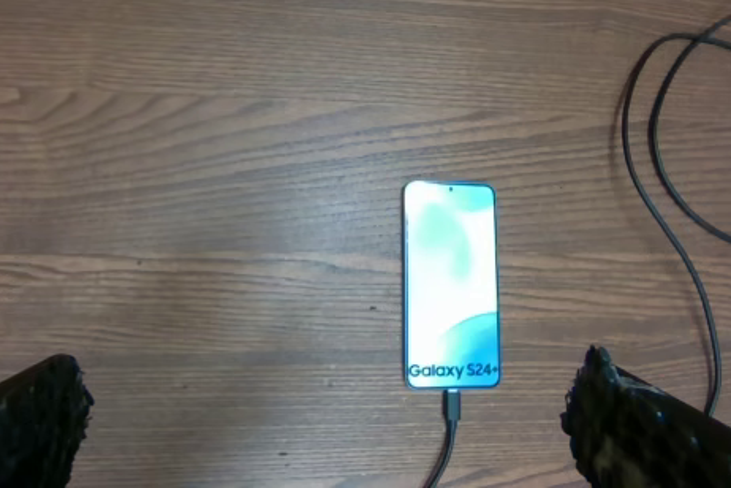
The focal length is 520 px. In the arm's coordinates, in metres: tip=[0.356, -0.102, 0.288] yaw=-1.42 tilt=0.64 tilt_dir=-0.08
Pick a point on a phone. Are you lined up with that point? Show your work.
Phone: at (450, 221)
Spot straight below the gripper: (266, 314)
Error right in the picture ≈ 0.142 m
Error up in the picture ≈ 0.073 m
Picture right, in the arm's axes = (cos(yaw), sin(yaw)) = (cos(-1.42), sin(-1.42)) = (0.150, -0.989)
Picture up, in the arm's axes = (-sin(yaw), cos(yaw)) = (0.989, 0.150)
Move = error right × picture right + error up × picture up = 0.142 × (0.150, -0.989) + 0.073 × (0.989, 0.150) = (0.093, -0.129) m
Target = tip + move = (0.356, -0.102) + (0.093, -0.129) = (0.449, -0.231) m
Length of the move = √(0.093² + (-0.129)²) = 0.159 m
Lined up (within 0.02 m)? 0.159 ≥ 0.02, so no
